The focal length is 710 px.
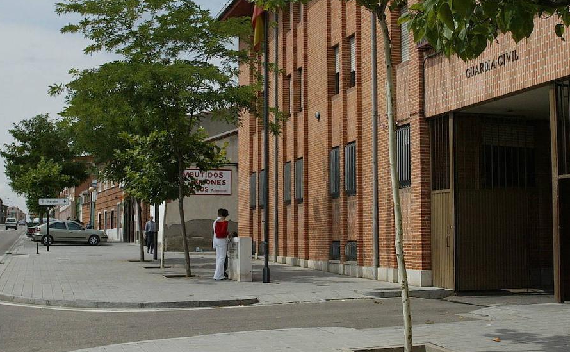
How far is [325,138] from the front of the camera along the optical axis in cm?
2236

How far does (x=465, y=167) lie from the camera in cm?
1599

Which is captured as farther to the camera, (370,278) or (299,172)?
(299,172)

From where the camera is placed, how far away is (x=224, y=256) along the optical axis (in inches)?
753

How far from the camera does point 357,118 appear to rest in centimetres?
1998

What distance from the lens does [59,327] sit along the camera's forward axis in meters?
10.9

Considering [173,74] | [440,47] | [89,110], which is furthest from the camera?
[89,110]

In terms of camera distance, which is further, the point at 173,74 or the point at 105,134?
the point at 105,134

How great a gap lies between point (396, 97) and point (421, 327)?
29.9 ft

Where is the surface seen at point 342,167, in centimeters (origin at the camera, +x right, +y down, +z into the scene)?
(169, -27, 2104)

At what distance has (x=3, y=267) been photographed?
79.4 feet

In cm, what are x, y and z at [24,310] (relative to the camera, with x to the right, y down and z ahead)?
(-468, 242, 1301)

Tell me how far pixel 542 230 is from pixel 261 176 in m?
15.1

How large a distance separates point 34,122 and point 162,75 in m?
49.9

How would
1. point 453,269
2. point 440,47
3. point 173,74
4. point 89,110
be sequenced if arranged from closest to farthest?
point 440,47 < point 453,269 < point 173,74 < point 89,110

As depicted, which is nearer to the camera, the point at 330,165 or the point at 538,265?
the point at 538,265

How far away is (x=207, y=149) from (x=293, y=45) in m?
6.57

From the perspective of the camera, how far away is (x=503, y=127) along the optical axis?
16431 mm

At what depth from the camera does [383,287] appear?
16579 millimetres

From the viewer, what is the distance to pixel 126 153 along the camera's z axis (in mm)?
23823

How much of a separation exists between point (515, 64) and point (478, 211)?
3.72 m

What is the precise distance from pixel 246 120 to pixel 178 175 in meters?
10.0

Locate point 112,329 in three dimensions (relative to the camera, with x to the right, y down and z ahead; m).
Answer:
(-2.57, 2.28, 10.74)
